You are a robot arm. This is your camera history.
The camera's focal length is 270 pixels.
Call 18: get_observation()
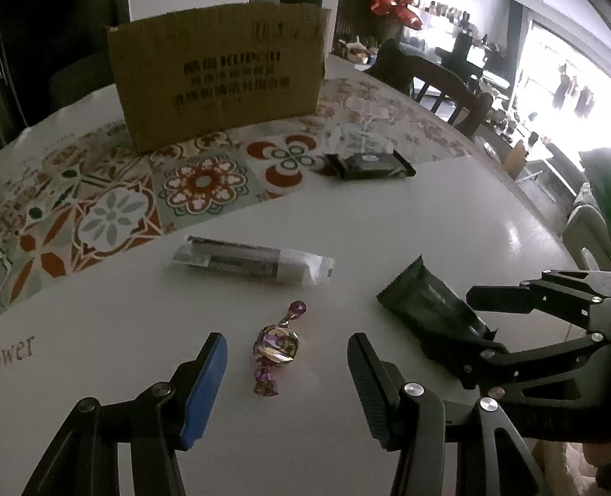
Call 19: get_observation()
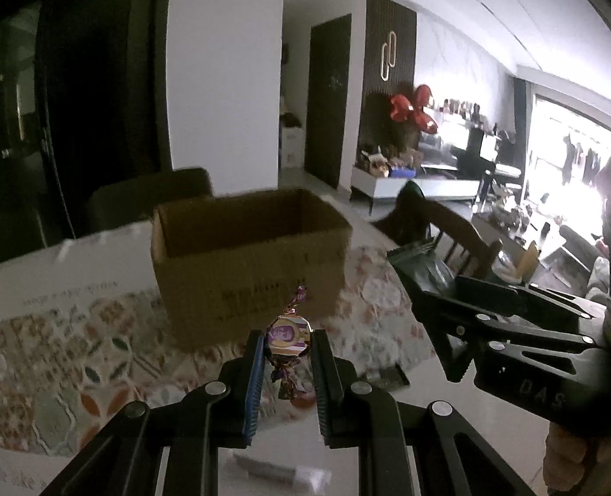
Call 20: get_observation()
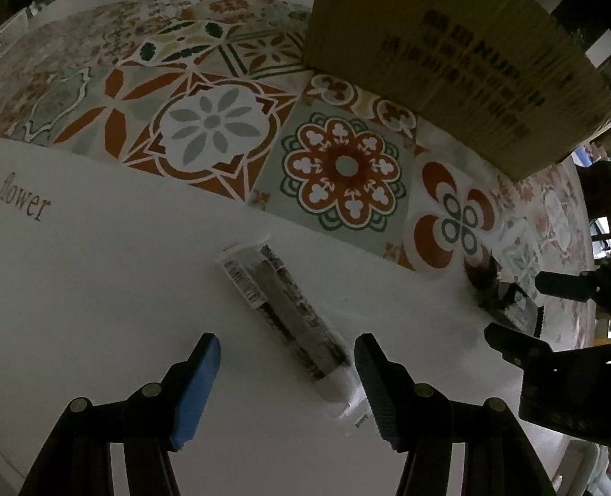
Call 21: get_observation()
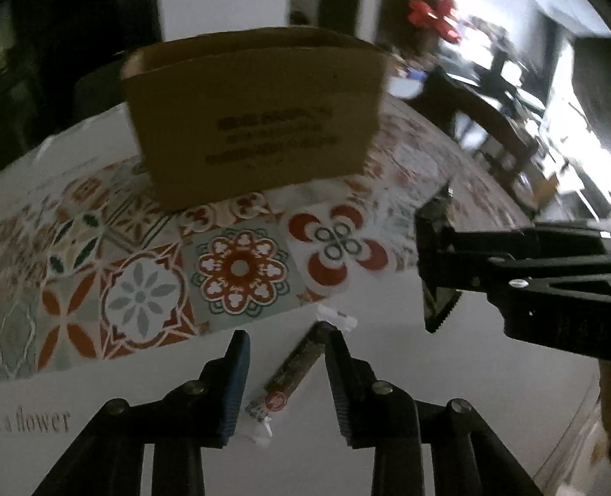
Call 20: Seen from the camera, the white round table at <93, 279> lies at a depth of 11.2cm.
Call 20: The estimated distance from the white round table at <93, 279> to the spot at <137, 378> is 5.9cm.
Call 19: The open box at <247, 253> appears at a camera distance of 26.7cm.
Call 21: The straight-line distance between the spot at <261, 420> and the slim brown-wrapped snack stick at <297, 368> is 4.3cm.
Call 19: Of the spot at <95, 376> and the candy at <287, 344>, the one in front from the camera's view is the candy at <287, 344>.
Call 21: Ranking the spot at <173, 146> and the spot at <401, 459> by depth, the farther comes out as the spot at <173, 146>.
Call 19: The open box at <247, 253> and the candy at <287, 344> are 16.9cm apart.
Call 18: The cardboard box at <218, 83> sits 22.6cm from the camera.
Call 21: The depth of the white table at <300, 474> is 12.5cm.
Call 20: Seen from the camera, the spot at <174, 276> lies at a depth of 12.2cm.
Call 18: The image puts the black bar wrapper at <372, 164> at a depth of 24.8cm.
